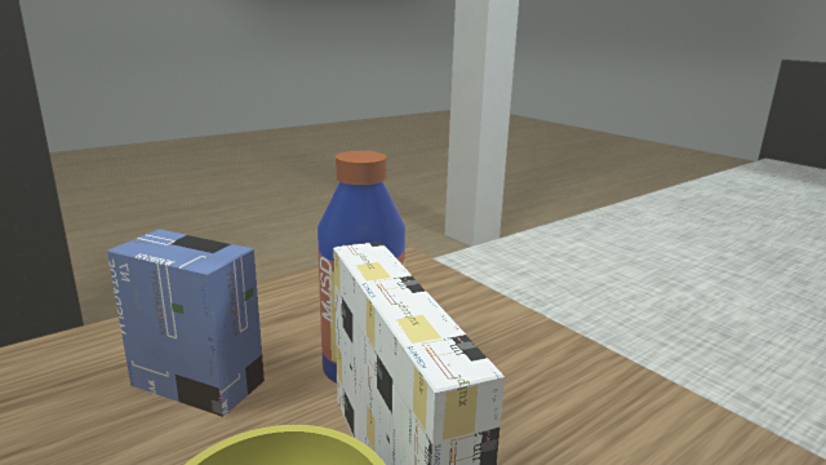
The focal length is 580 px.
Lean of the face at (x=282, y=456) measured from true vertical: 11°
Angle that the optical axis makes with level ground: 21°
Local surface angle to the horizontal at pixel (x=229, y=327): 90°
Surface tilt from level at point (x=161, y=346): 90°
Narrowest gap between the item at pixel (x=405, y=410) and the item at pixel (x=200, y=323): 0.05 meters
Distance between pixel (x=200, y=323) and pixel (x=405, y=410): 0.15 meters
